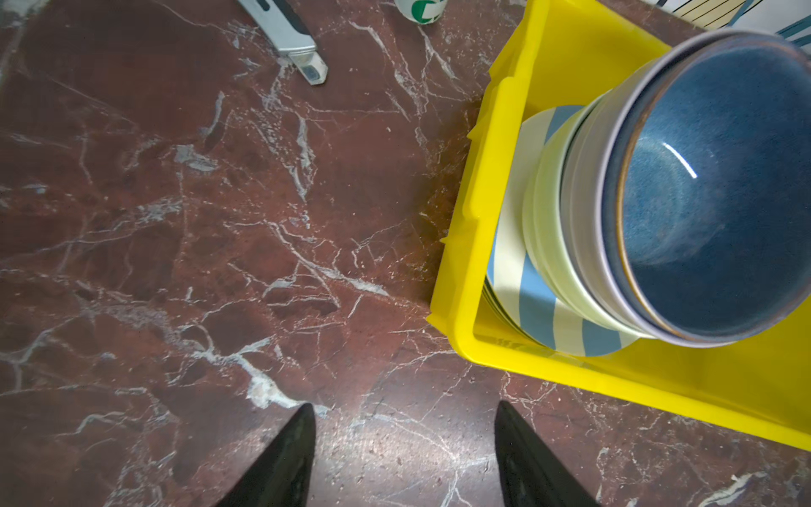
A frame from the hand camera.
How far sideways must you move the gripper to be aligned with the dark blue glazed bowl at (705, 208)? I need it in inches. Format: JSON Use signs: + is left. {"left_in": -8.2}
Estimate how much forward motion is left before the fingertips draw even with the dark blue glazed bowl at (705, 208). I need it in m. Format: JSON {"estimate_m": 0.123}
